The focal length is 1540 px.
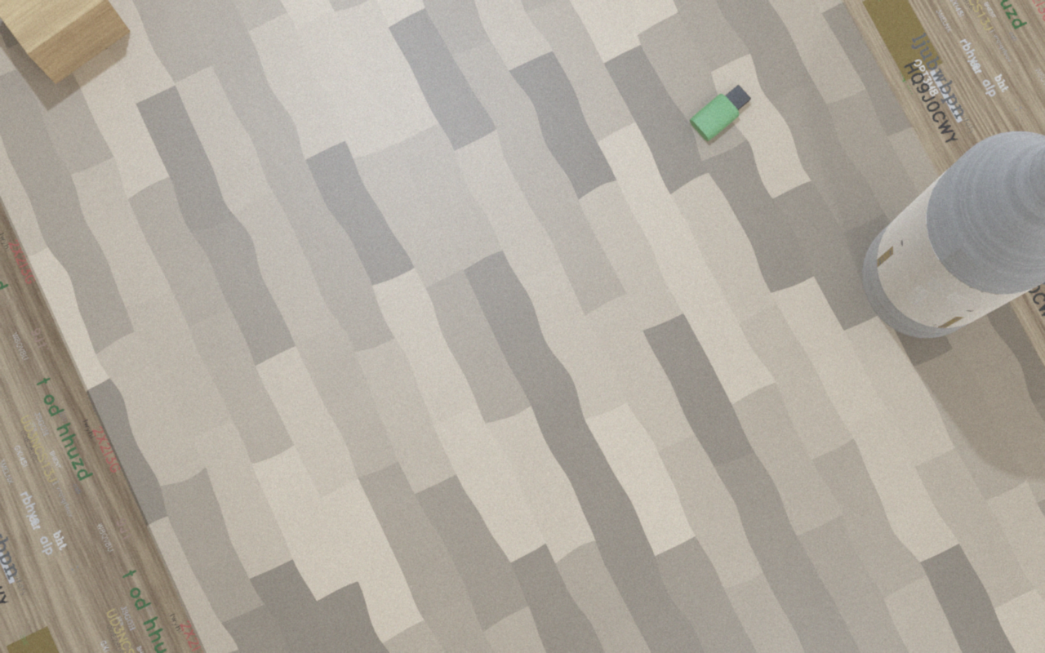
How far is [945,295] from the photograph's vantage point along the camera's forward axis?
821mm

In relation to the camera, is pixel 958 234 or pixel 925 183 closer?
pixel 958 234

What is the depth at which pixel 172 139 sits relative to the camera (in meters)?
0.95

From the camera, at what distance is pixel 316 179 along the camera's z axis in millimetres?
950

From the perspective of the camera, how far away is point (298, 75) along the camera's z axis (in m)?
0.96

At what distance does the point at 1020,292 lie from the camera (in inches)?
31.02

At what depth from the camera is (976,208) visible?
737 mm

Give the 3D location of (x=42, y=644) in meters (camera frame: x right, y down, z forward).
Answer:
(-0.553, 0.366, 1.767)

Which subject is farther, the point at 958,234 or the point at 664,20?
the point at 664,20

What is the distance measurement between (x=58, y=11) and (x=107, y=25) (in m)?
0.04

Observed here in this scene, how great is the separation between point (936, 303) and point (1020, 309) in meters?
1.05

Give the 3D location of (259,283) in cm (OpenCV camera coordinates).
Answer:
(-16.1, -2.6, 93.9)

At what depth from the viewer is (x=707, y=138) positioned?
0.95 meters

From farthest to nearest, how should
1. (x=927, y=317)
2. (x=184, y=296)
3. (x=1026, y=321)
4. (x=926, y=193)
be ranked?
(x=1026, y=321) > (x=184, y=296) > (x=927, y=317) > (x=926, y=193)

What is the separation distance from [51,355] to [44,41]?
0.98 metres

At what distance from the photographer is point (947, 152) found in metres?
1.86

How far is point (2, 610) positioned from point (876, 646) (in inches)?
47.04
